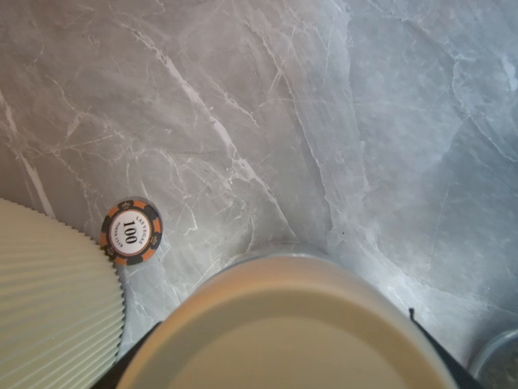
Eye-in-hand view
### which of the small poker chip and the beige lid seen at column 287, row 343 does the camera see from farther away
I'd go with the small poker chip.

### For the small poker chip, is its width over 4 inches? Reply YES or NO.
NO

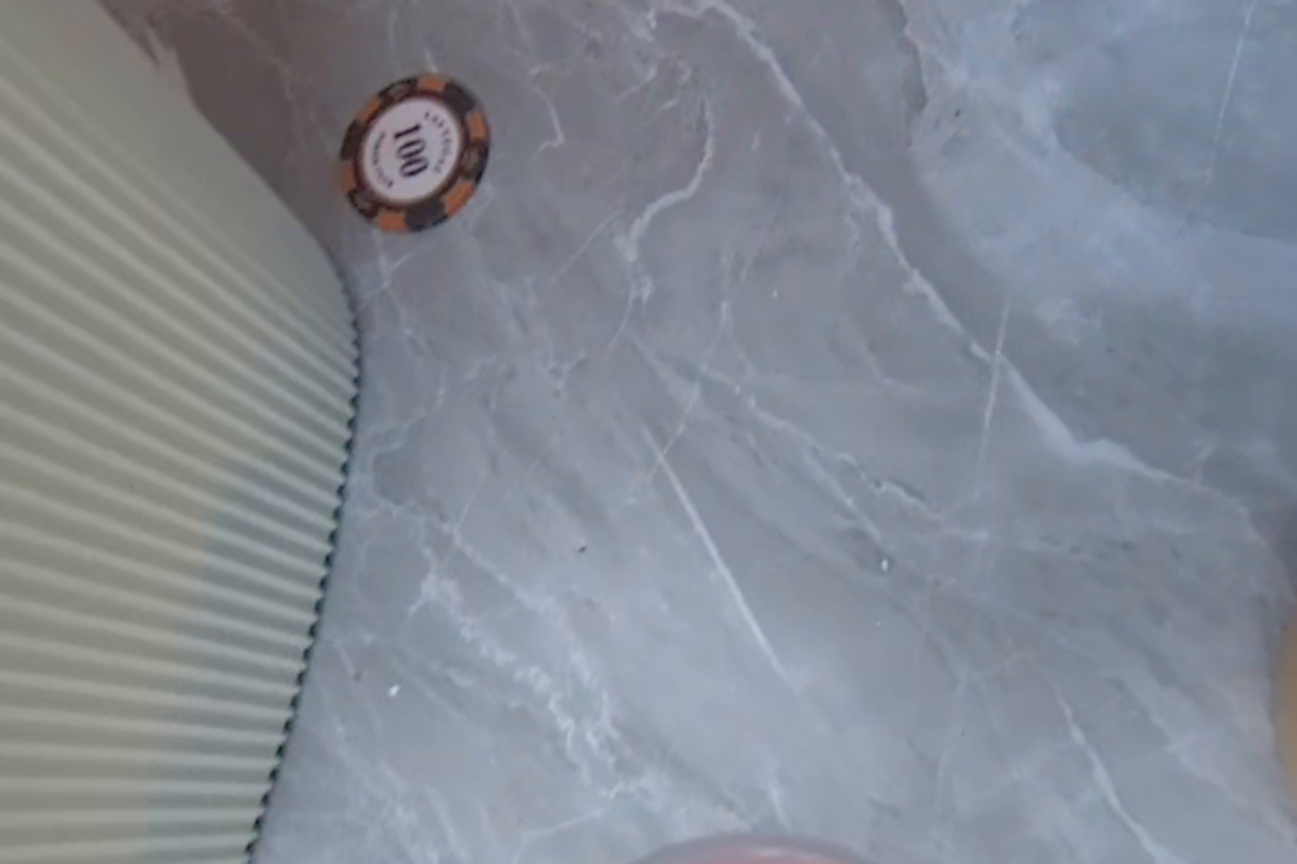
### For the poker chip, is its width over 3 inches? Reply YES or NO.
NO

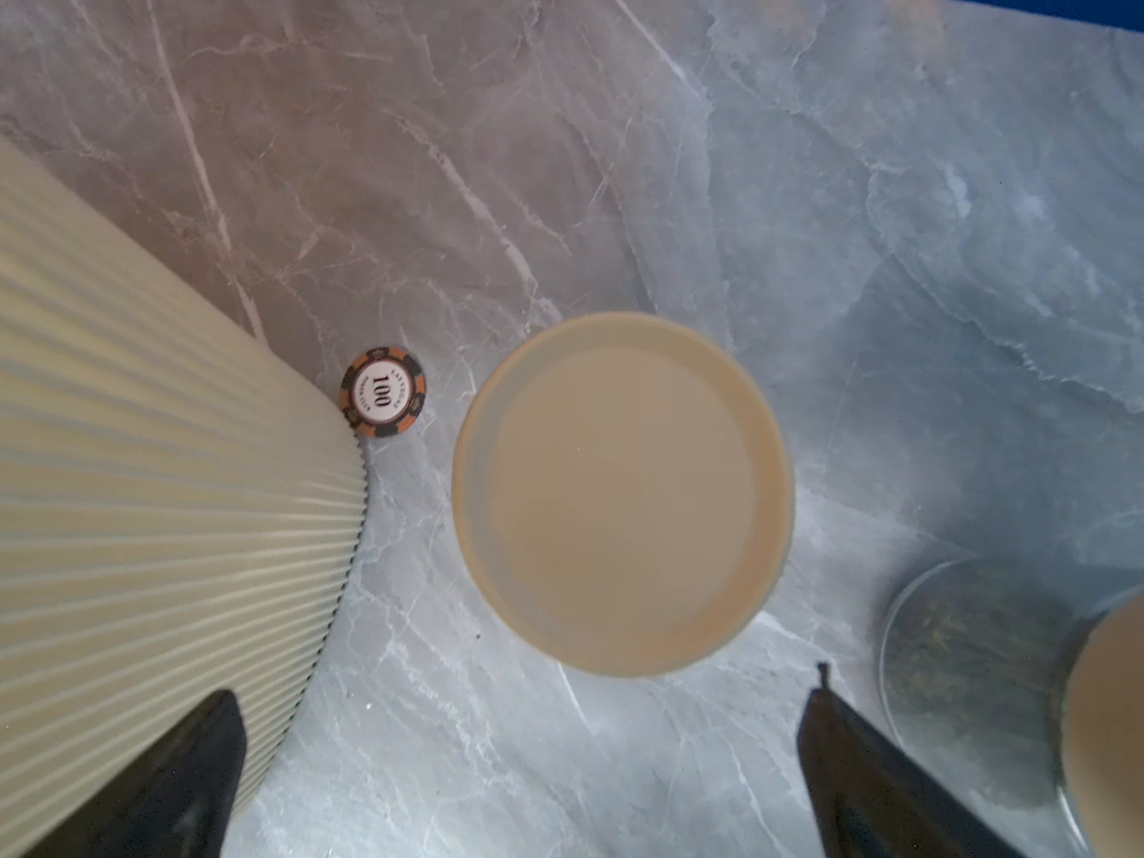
### For the beige lid seen at column 623, row 469, is its width over 4 inches? Reply YES or NO.
NO

